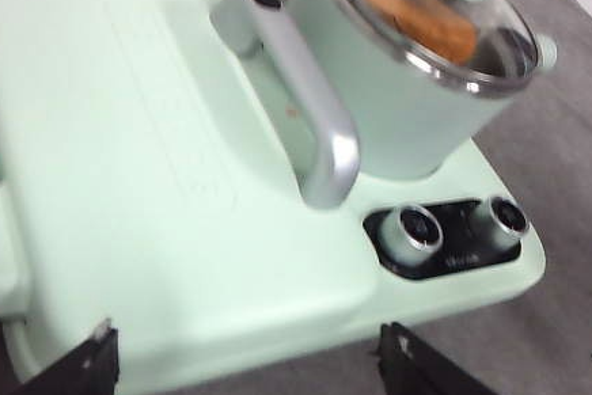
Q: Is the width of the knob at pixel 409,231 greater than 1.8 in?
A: No.
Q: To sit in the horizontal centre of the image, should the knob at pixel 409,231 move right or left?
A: Left.
